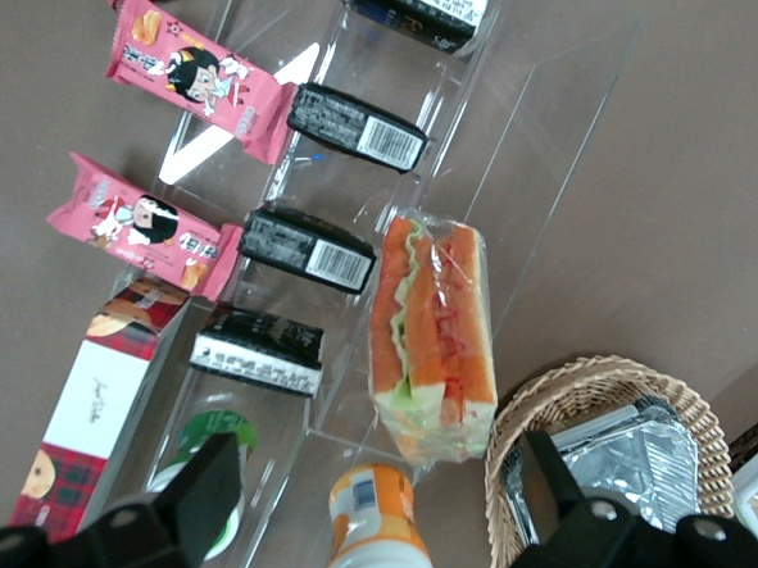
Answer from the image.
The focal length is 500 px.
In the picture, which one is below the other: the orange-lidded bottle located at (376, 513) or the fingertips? In the picture, the orange-lidded bottle located at (376, 513) is below the fingertips.
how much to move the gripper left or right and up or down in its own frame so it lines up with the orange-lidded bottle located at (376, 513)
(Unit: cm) It's 1.1 cm to the left and 8.7 cm down in the gripper's frame.
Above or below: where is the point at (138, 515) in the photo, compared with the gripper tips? In the photo, the point at (138, 515) is below the gripper tips.
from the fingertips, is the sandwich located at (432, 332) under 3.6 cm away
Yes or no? no
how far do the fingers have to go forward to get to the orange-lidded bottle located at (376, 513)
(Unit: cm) Roughly 9.1 cm ahead of the tips.
